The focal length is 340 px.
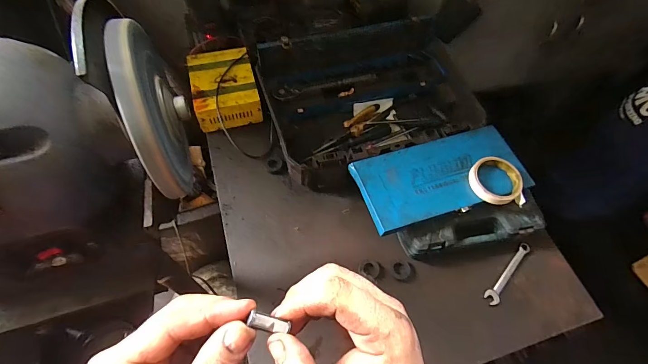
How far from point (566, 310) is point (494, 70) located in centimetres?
97.8

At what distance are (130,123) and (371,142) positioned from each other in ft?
1.93

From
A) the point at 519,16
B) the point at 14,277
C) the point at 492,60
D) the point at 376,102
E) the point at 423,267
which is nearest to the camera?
the point at 14,277

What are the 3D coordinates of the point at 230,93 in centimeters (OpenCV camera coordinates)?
(-20.3, -19.4, 73.4)

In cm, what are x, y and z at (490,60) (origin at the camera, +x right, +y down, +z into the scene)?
(63.0, -46.2, 127.9)

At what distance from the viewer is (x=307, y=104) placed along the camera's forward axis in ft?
2.54

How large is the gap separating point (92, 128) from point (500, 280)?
2.193 feet

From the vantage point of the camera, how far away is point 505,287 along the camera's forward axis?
62.5 centimetres

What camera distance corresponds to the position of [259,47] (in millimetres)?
723

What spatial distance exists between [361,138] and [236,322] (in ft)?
1.95

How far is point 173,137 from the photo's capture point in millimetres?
267

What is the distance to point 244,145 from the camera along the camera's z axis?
0.76 meters

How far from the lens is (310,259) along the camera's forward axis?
64.2cm

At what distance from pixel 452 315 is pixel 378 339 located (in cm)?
50.1

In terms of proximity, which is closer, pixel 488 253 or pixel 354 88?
pixel 488 253

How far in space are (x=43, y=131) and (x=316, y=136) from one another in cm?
60.1

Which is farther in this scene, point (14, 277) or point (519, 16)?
point (519, 16)

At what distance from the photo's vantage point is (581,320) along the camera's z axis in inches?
24.21

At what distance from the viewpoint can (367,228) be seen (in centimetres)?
66.0

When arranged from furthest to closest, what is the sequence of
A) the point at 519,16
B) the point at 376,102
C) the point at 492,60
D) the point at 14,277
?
1. the point at 492,60
2. the point at 519,16
3. the point at 376,102
4. the point at 14,277

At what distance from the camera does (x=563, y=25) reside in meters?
1.09

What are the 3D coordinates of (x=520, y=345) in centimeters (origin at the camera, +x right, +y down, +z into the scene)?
(33.4, 27.8, 57.3)

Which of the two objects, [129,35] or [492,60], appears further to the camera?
[492,60]
